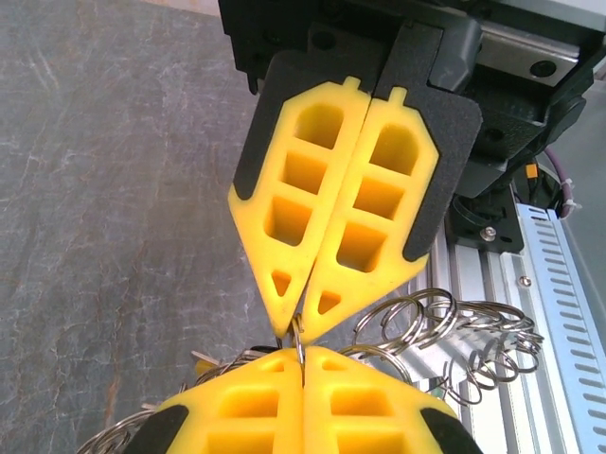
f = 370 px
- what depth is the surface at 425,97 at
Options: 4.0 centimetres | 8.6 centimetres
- 8.6 centimetres
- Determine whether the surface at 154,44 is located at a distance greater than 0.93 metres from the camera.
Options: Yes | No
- No
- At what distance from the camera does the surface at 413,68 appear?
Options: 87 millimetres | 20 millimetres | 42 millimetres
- 87 millimetres
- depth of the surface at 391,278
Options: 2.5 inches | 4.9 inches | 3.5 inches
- 3.5 inches
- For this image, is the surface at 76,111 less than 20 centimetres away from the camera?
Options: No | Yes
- No
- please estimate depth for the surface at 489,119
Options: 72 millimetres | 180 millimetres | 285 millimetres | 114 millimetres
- 114 millimetres
